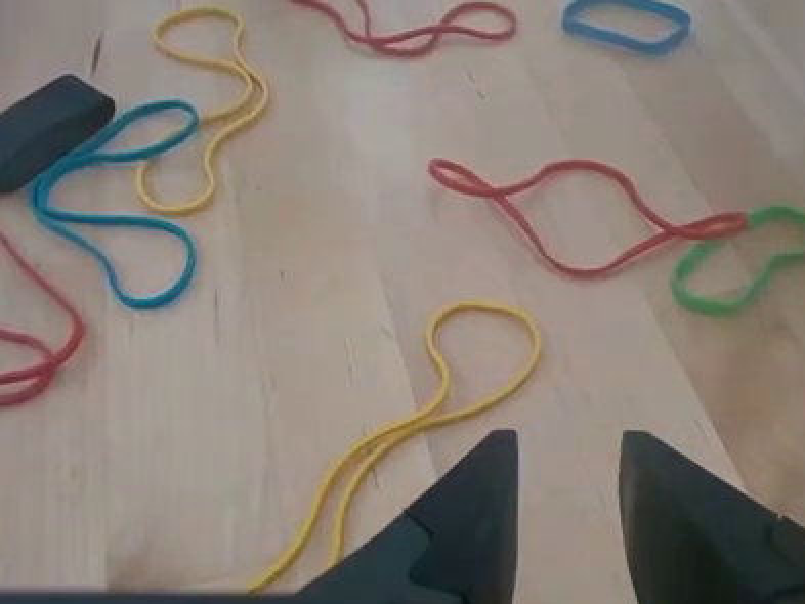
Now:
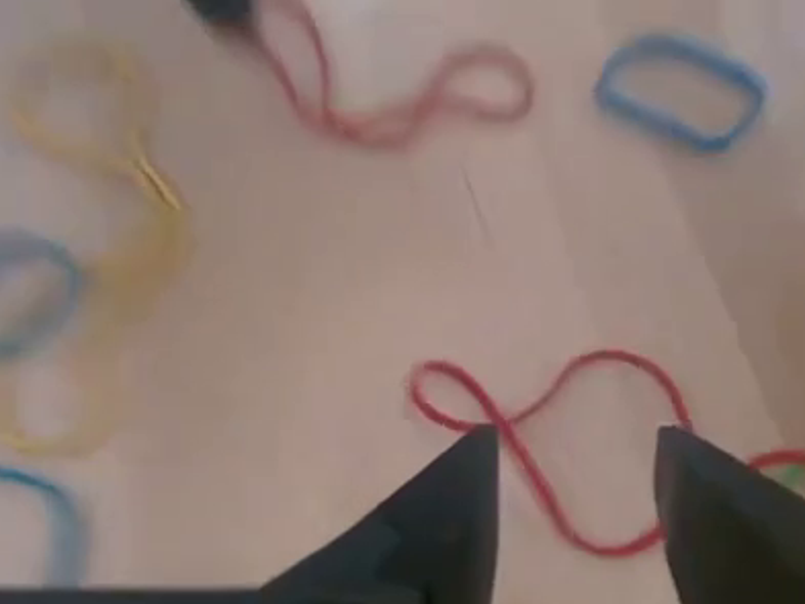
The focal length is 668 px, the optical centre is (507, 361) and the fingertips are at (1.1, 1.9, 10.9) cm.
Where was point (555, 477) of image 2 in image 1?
[538, 228]
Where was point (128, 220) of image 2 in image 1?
[232, 94]
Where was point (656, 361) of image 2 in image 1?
[614, 166]
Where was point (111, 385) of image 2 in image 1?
[217, 178]
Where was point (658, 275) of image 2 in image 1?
[614, 121]
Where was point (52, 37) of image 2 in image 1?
[183, 0]
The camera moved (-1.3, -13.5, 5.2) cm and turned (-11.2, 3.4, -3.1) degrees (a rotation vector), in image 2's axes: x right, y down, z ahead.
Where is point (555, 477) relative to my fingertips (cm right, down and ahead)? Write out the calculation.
In image 1: (538, 228)
Lens distortion: small
With the camera's turn undone = (538, 228) rotated by (11.2, -3.4, 3.1) degrees = (510, 86)
Shift in y = 86 - 477 = -391 px
Pixels from centre = 86 - 361 = -275 px
Depth = (focal length * move down - pixels from centre * move ahead) / shift = (668 * (-13.5) - (-275) * 5.2) / (-391) = (-9018 - (-1430)) / (-391) = -7588 / (-391) = 19.4 cm
Right of the camera = (x - centre x) * depth / focal length = (555 - 507) * 19.4 / 668 = 1.4 cm
Down from the camera = (y - centre y) * depth / focal length = (477 - 361) * 19.4 / 668 = 3.4 cm
Offset = (right, down, depth) - fingertips = (1.4, 3.4, 19.4) - (1.1, 1.9, 10.9) = (0.3, 1.5, 8.5) cm
Would the fingertips close on that exact spot? no
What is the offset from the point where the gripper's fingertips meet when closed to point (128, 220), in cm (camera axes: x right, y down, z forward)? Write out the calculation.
In image 1: (232, 94)
Lens distortion: small
With the camera's turn undone = (232, 94) rotated by (11.2, -3.4, 3.1) degrees = (171, -102)
Shift in y = -102 - 220 = -322 px
Pixels from centre = -102 - 361 = -463 px
Depth = (focal length * move down - pixels from centre * move ahead) / shift = (668 * (-13.5) - (-463) * 5.2) / (-322) = (-9018 - (-2407.6)) / (-322) = -6610.4 / (-322) = 20.5 cm
Right of the camera: about -11.8 cm
Down from the camera: about -4.4 cm
Offset = (right, down, depth) - fingertips = (-11.8, -4.4, 20.5) - (1.1, 1.9, 10.9) = (-12.9, -6.3, 9.6) cm
Would the fingertips close on that exact spot? no
